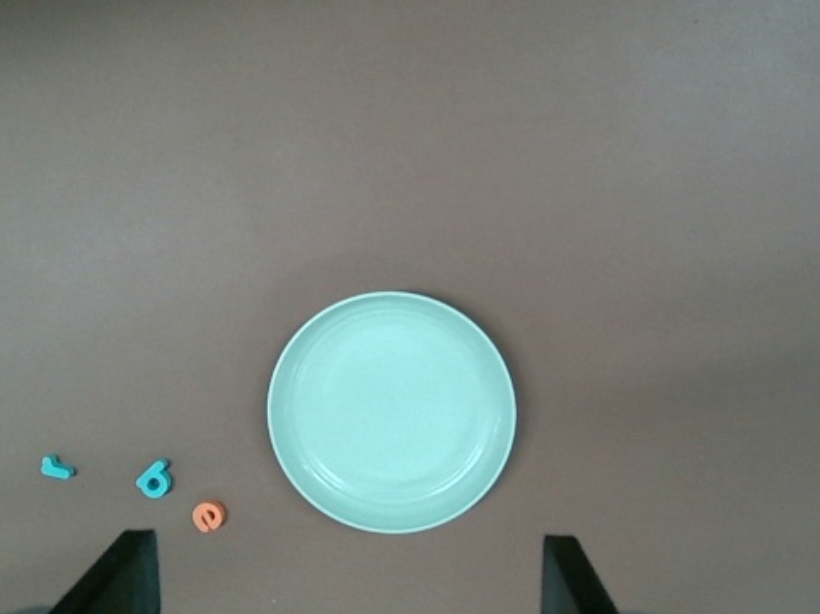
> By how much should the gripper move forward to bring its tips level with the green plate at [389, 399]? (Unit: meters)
0.376 metres
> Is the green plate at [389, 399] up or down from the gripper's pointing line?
down
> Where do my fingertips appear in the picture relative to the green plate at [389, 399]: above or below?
below
